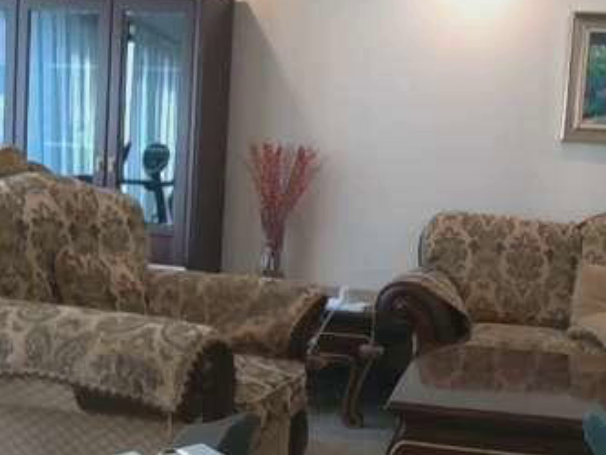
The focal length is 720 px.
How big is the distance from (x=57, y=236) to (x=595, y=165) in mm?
2653

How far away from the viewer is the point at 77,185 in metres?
2.30

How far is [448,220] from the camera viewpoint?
350.1cm

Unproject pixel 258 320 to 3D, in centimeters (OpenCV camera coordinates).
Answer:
(-14.5, 31.2, 241.9)

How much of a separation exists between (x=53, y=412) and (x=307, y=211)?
7.732ft

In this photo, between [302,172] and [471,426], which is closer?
[471,426]

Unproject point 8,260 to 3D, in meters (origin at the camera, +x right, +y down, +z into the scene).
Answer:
(-0.742, 0.086, 1.905)

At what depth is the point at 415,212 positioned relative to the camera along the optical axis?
381.0cm

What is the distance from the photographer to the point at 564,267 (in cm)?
331.3

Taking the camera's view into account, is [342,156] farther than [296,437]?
Yes

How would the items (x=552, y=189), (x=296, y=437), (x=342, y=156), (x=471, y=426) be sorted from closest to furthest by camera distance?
(x=471, y=426) → (x=296, y=437) → (x=552, y=189) → (x=342, y=156)

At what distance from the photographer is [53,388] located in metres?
1.58

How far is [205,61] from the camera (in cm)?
373.9

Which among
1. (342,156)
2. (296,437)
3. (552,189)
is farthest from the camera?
(342,156)

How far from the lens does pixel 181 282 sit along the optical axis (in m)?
2.58

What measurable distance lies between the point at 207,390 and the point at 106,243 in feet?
2.90

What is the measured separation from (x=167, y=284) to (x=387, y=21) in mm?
2034

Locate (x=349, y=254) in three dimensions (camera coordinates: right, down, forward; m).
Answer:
(0.257, 0.151, 3.897)

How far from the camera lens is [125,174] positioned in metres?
3.83

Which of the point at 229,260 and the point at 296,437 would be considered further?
the point at 229,260

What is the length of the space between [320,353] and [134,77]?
1.86 meters

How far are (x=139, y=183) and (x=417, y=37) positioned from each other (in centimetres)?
163.5

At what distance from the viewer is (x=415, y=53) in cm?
380.9
